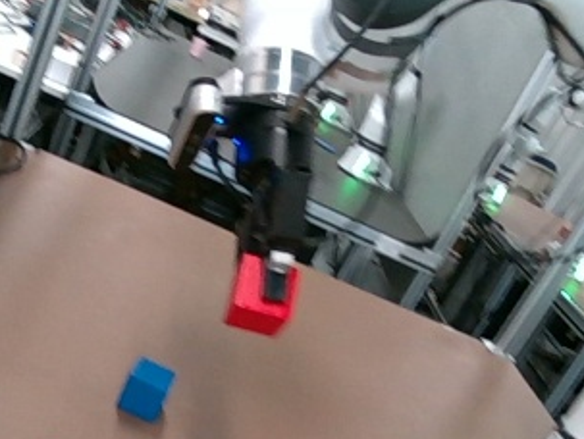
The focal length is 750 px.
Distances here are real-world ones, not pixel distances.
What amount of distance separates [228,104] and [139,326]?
1.403 feet

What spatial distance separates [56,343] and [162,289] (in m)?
0.310

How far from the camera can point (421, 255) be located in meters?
2.459

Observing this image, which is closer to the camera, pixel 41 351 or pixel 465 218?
pixel 41 351

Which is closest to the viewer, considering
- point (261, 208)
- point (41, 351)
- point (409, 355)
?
point (261, 208)

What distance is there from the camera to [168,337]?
106.3 centimetres

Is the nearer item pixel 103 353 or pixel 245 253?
pixel 245 253

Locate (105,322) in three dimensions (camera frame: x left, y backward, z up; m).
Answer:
(0.261, -1.020, -0.144)

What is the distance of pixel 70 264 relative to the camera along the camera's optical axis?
3.722 ft

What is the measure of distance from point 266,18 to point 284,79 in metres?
0.082

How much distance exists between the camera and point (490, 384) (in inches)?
59.63

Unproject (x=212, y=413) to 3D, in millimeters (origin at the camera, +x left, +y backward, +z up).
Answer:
(101, -936, -249)

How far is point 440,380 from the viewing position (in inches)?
55.31

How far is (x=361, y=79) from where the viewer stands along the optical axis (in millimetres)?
806

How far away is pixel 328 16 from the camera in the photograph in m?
0.772

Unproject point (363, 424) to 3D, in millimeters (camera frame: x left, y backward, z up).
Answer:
(-106, -1094, -306)

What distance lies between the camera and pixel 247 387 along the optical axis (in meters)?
1.036

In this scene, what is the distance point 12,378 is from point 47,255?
13.75 inches

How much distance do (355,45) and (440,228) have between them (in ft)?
6.034

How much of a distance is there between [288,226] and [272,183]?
1.77 inches

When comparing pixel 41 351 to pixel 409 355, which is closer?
pixel 41 351

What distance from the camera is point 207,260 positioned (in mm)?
1410

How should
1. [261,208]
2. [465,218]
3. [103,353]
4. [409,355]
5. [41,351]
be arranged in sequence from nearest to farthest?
[261,208]
[41,351]
[103,353]
[409,355]
[465,218]
